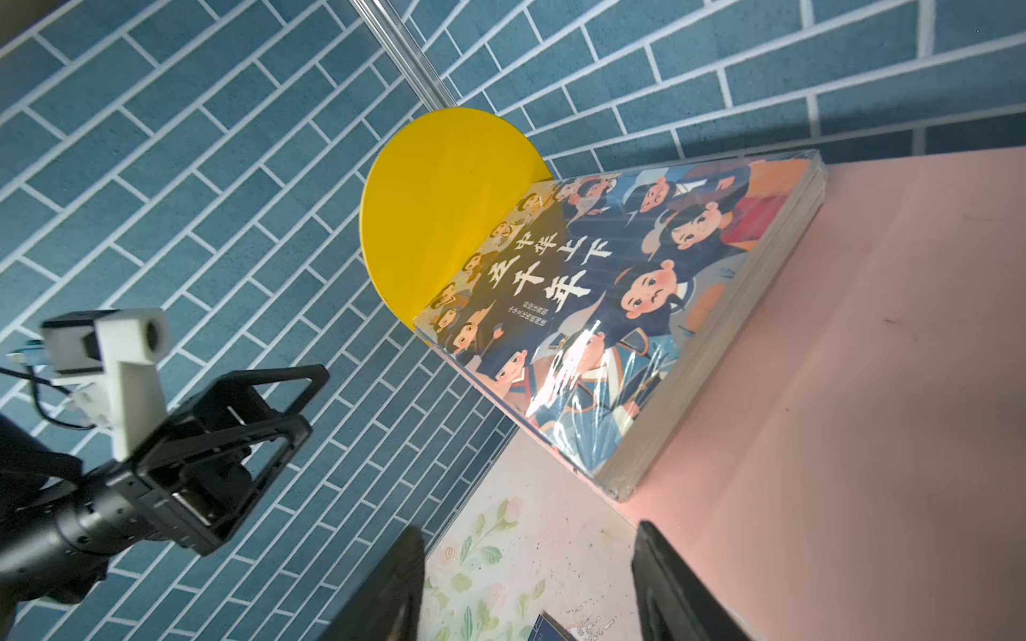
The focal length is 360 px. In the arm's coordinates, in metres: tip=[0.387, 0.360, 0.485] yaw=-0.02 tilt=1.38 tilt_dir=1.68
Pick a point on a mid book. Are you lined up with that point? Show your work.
Mid book: pixel (593, 310)
Going straight down, the gripper lands at: (616, 611)
Offset right in the image ≈ 0.026 m, ignoring height (the point only appears left of the landing spot because of the viewpoint)
Offset up in the image ≈ 0.115 m
Image right, in the arm's axes = (cos(yaw), sin(yaw)) = (cos(-0.02), sin(-0.02)) = (1.000, -0.020)
Image up, in the arm's axes = (-sin(yaw), cos(yaw)) = (0.020, 1.000)
Move = offset right × image right + offset up × image up = 0.026 × (1.000, -0.020) + 0.115 × (0.020, 1.000) = (0.028, 0.114) m
New position = tip + move = (0.387, 0.360) + (0.028, 0.114) = (0.415, 0.474) m
Length of the move = √(0.028² + 0.114²) = 0.117 m
Lined up (within 0.02 m)? 0.117 ≥ 0.02, so no
